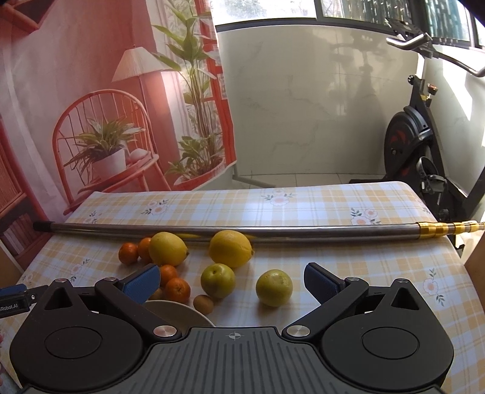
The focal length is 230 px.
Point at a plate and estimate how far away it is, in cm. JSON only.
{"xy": [179, 311], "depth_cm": 26.2}
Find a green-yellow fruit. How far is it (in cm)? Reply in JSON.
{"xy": [217, 280], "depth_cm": 27.6}
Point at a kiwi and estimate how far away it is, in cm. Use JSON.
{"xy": [203, 304], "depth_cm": 27.0}
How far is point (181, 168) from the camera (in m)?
1.041
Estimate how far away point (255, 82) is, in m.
1.151
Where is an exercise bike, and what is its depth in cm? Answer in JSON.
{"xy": [415, 145], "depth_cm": 73.5}
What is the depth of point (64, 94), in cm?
52.1
